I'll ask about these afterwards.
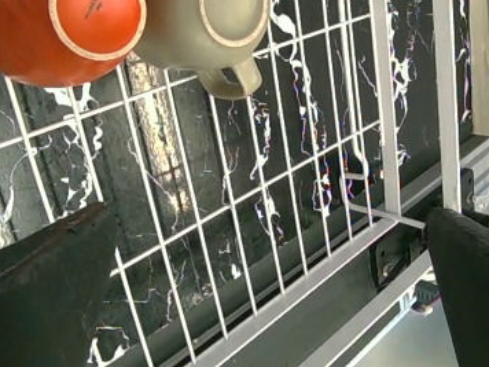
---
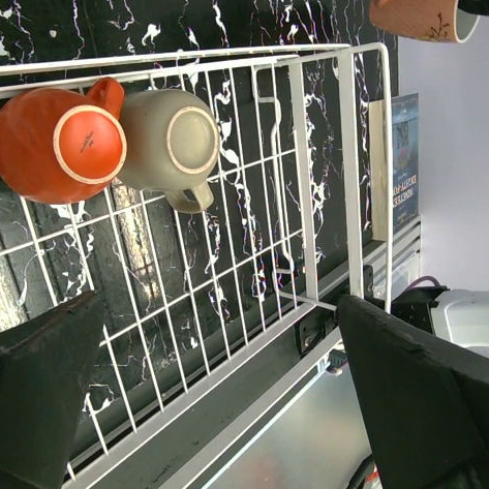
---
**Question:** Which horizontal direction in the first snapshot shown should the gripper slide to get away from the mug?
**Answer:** Right

